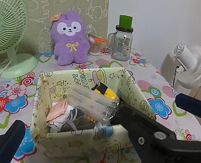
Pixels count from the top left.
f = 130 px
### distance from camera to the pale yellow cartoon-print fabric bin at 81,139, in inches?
I'd estimate 6.2 in.

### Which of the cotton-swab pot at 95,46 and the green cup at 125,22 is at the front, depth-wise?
The green cup is closer.

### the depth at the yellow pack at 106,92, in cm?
The yellow pack at 106,92 sits about 24.1 cm away.

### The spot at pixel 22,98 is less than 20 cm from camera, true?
No

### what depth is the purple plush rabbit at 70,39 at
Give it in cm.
It's about 44.0 cm away.

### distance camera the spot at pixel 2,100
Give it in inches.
Approximately 11.6 in.

